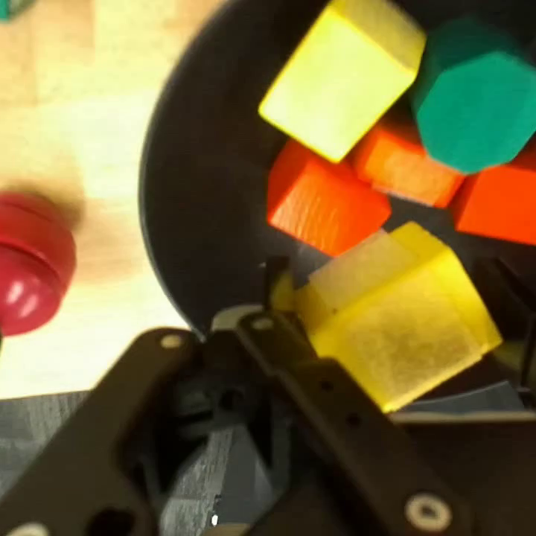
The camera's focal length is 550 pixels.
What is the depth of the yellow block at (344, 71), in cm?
16.5
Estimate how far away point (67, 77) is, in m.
0.204
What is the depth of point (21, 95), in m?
0.209
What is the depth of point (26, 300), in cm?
21.0
